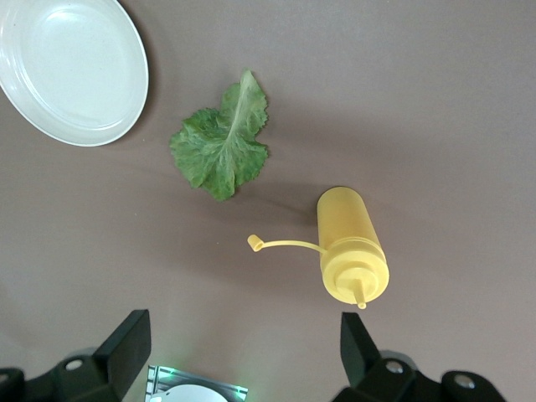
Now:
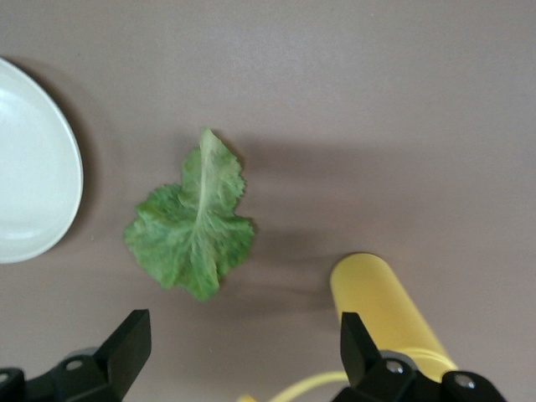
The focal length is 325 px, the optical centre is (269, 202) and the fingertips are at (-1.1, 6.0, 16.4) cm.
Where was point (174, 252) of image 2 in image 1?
[205, 161]
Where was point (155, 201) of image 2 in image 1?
[197, 119]
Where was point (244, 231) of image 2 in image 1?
[261, 154]
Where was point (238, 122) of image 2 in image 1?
[270, 69]
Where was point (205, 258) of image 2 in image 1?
[228, 169]
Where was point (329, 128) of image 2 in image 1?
[338, 86]
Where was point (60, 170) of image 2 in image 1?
[130, 81]
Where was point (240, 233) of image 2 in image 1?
[257, 155]
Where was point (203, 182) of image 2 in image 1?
[237, 110]
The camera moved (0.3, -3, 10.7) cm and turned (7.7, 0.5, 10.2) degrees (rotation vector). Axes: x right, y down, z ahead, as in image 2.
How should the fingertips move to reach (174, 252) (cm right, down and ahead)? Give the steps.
In image 1: (205, 161)
Lens distortion: small
Corrected for the turn = (205, 161) rotated by (-7.7, -0.5, -10.2) degrees = (200, 217)
Disparity in y = 217 - 252 = -35 px
Pixels from centre = 217 - 202 = 15 px
Depth = (focal length * move down - pixels from centre * move ahead) / disparity = (325 * (-3) - 15 * 10.7) / (-35) = (-975 - 160.5) / (-35) = -1135.5 / (-35) = 32.4 cm
Right of the camera = (x - centre x) * depth / focal length = (174 - 269) * 32.4 / 325 = -9.5 cm
Down from the camera = (y - centre y) * depth / focal length = (252 - 202) * 32.4 / 325 = 5.0 cm
From the fingertips = (right, down, depth) - fingertips = (-9.5, 5.0, 32.4) - (-1.1, 6.0, 16.4) = (-8.4, -1.0, 16.0) cm
Between the fingers? no
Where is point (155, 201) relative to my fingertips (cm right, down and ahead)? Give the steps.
In image 1: (197, 119)
Lens distortion: small
Corrected for the turn = (197, 119) rotated by (-7.7, -0.5, -10.2) degrees = (186, 178)
Disparity in x = 186 - 155 = 31 px
Pixels from centre = 186 - 269 = -83 px
Depth = (focal length * move right - pixels from centre * move ahead) / disparity = (325 * 0.3 - (-83) * 10.7) / 31 = (97.5 - (-888.1)) / 31 = 985.6 / 31 = 31.8 cm
Right of the camera = (x - centre x) * depth / focal length = (155 - 269) * 31.8 / 325 = -11.2 cm
Down from the camera = (y - centre y) * depth / focal length = (201 - 202) * 31.8 / 325 = -0.1 cm
From the fingertips = (right, down, depth) - fingertips = (-11.2, -0.1, 31.8) - (-1.1, 6.0, 16.4) = (-10.1, -6.1, 15.4) cm
Between the fingers? no
